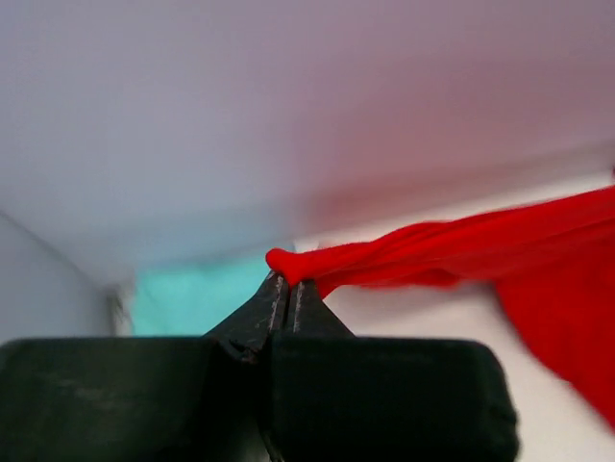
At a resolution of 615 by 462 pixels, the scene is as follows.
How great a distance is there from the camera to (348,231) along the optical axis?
0.563m

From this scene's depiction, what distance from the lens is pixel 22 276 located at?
1.226 ft

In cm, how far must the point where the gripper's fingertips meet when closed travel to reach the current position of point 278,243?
39.3

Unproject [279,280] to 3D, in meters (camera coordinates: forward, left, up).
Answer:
(0.125, 0.009, -0.015)

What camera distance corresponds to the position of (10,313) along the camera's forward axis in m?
0.344

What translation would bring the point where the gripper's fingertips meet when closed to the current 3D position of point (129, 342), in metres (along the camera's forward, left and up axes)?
(-0.115, 0.010, 0.007)

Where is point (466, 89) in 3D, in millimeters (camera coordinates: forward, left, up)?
(364, -154, 140)

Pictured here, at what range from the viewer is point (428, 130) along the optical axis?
0.403 metres

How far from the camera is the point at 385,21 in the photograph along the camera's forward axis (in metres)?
0.279

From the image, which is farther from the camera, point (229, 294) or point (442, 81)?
point (229, 294)

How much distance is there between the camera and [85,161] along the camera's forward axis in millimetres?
323

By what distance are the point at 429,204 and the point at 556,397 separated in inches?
12.08

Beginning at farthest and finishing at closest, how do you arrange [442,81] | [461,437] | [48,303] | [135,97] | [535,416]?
1. [535,416]
2. [48,303]
3. [442,81]
4. [135,97]
5. [461,437]

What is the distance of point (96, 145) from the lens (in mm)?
312

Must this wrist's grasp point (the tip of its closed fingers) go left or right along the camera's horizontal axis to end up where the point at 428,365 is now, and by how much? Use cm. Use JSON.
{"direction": "right", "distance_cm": 1.7}

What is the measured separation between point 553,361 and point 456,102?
0.369 metres

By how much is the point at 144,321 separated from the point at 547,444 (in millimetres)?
543

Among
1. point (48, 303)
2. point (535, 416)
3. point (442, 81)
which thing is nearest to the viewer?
point (442, 81)

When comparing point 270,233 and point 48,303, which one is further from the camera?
point 270,233

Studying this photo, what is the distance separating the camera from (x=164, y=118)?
0.306 m

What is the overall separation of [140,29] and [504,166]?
466 mm

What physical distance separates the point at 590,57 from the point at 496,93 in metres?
0.093

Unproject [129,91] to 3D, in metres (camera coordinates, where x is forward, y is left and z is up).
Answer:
(0.277, 0.132, 0.105)

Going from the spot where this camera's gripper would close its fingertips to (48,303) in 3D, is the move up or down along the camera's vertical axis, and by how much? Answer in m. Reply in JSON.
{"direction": "down", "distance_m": 0.058}

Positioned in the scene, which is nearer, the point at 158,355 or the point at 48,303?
the point at 158,355

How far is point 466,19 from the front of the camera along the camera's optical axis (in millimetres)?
295

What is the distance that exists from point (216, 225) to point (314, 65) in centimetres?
23.5
